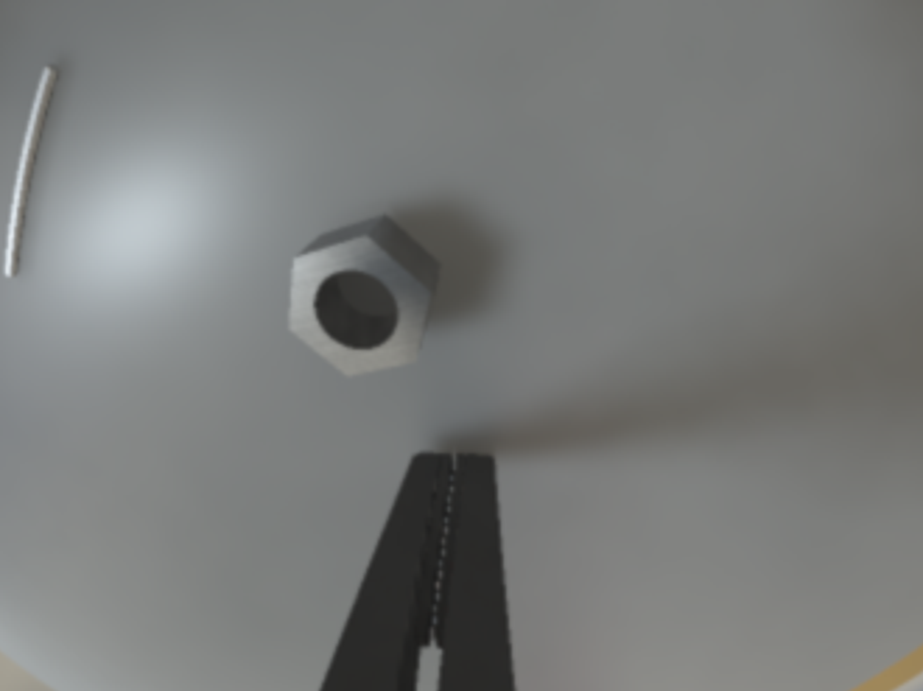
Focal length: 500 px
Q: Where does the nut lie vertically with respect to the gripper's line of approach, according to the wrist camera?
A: up by 3.1 centimetres
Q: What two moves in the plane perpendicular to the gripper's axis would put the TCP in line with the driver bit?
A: left by 8.2 centimetres / up by 6.2 centimetres
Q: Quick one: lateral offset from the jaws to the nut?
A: left by 1.5 centimetres
